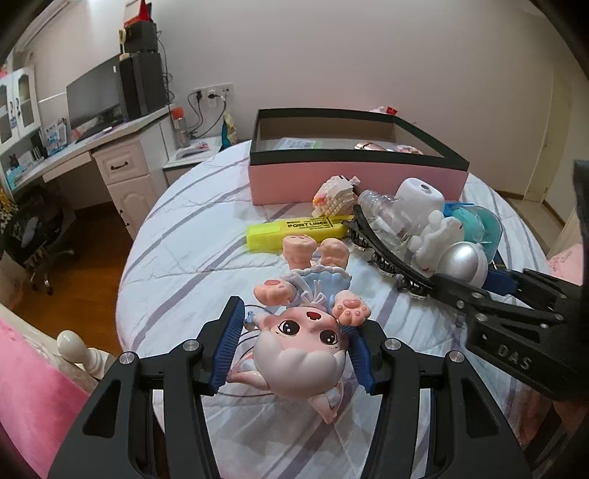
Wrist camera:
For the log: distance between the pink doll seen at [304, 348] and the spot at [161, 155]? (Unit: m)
distance from the pink doll seen at [304, 348] to the spot at [161, 155] is roughly 1.218 metres

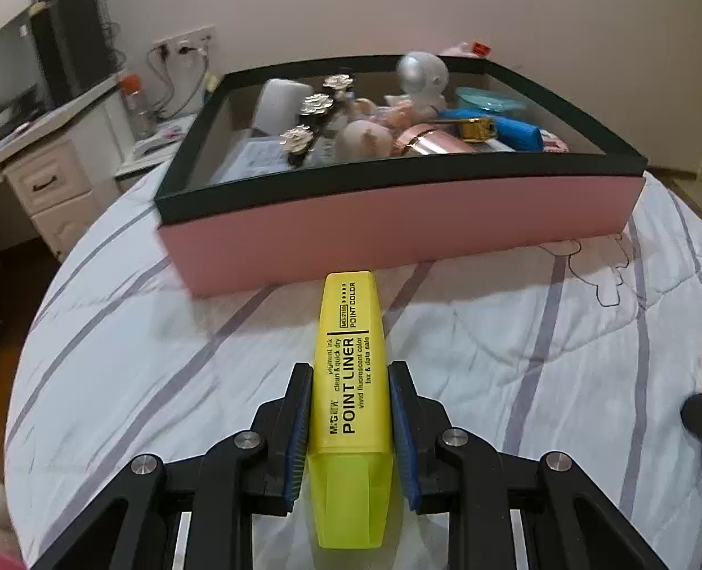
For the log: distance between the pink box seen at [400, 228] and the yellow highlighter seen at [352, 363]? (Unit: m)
distance from the pink box seen at [400, 228] to the yellow highlighter seen at [352, 363] is roughly 0.069 metres

